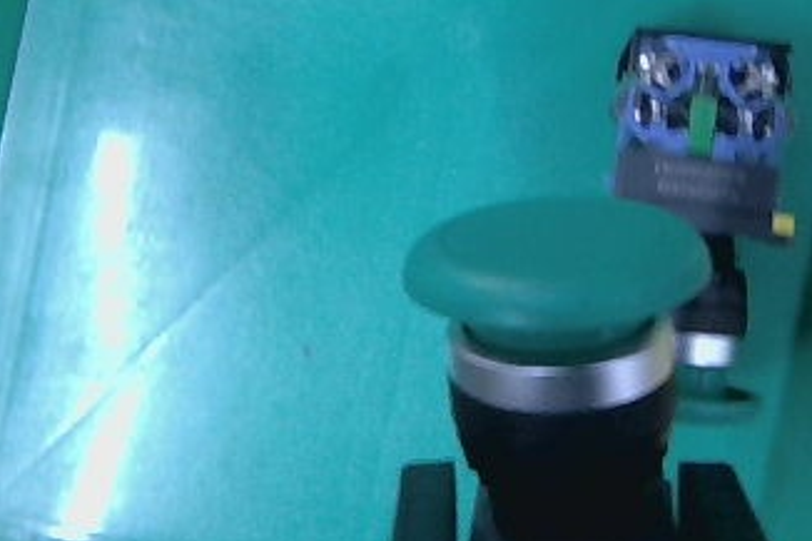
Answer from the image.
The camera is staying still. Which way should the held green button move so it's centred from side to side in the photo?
Left.

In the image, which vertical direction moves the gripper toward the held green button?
Up.

